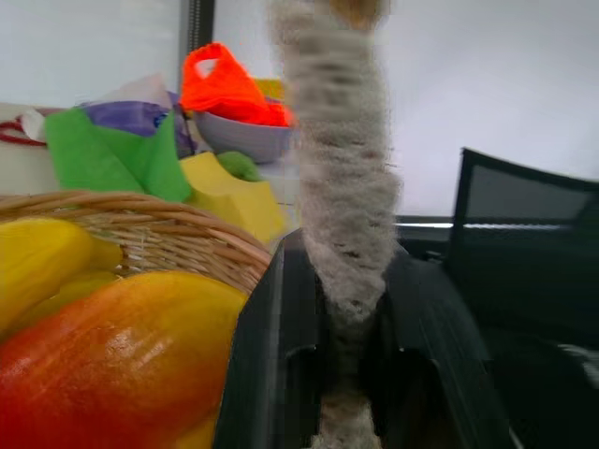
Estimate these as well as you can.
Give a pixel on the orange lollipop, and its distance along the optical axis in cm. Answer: I can't tell, because I don't see any orange lollipop.
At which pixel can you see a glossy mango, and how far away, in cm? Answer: column 112, row 359, 10 centimetres
